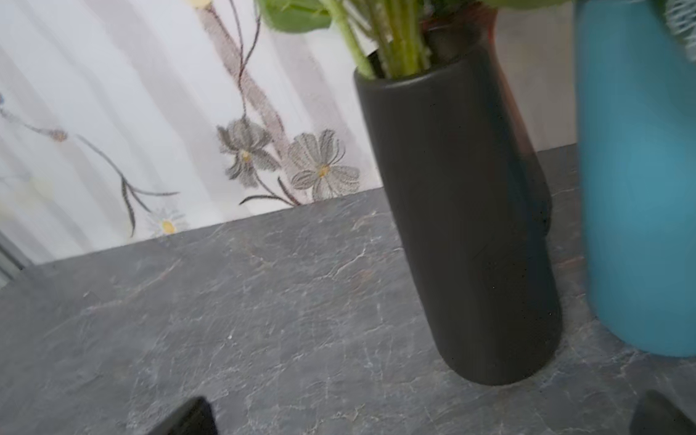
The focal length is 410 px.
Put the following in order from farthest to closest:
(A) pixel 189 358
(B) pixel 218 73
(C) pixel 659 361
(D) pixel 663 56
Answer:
(B) pixel 218 73
(A) pixel 189 358
(C) pixel 659 361
(D) pixel 663 56

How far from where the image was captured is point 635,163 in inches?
7.35

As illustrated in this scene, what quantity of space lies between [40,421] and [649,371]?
56.2 centimetres

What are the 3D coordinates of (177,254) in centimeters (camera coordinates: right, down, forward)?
(-23.7, 4.7, 65.7)

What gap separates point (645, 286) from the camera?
22.2 centimetres

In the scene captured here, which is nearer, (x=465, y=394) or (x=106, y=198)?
(x=465, y=394)

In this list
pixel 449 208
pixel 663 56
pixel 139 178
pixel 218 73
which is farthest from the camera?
pixel 139 178

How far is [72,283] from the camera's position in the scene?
0.729 meters

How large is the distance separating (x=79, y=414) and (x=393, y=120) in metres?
0.448

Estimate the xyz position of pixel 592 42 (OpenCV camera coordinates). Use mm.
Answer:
(114, -76, 174)

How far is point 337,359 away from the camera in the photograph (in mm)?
378

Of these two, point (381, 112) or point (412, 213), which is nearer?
point (381, 112)

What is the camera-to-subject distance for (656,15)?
14.6 cm

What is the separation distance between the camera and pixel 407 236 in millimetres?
248

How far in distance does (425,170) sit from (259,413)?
26.0cm

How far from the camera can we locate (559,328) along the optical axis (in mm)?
286

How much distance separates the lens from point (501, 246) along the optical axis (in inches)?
9.15

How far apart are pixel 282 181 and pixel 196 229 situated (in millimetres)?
180

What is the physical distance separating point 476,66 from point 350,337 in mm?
269

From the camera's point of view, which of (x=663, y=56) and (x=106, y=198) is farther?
(x=106, y=198)

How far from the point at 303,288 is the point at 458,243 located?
27.4 centimetres

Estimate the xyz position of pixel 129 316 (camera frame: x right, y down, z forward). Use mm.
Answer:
(-265, 112, 584)

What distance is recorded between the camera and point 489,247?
0.759 feet
